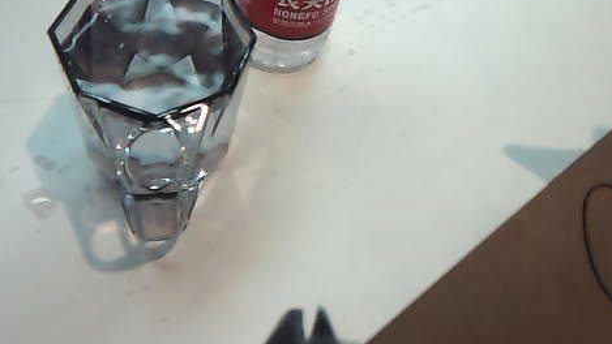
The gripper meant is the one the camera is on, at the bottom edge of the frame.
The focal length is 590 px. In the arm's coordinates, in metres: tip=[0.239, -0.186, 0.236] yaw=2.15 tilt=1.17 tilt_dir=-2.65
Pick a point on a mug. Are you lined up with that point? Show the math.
Mug: pixel (152, 89)
Where the gripper would land if lowered vertically: below the picture
Offset right in the picture ≈ -0.059 m
Offset up in the picture ≈ 0.124 m
Picture right, in the arm's axes = (cos(yaw), sin(yaw)) = (cos(2.15), sin(2.15)) = (-0.547, 0.837)
Picture up, in the arm's axes = (-sin(yaw), cos(yaw)) = (-0.837, -0.547)
Move = offset right × picture right + offset up × picture up = -0.059 × (-0.547, 0.837) + 0.124 × (-0.837, -0.547) = (-0.072, -0.117) m
Goal = tip + move = (0.239, -0.186) + (-0.072, -0.117) = (0.167, -0.303) m
Length of the move = √((-0.072)² + (-0.117)²) = 0.137 m
Lined up (within 0.02 m)? 0.137 ≥ 0.02, so no
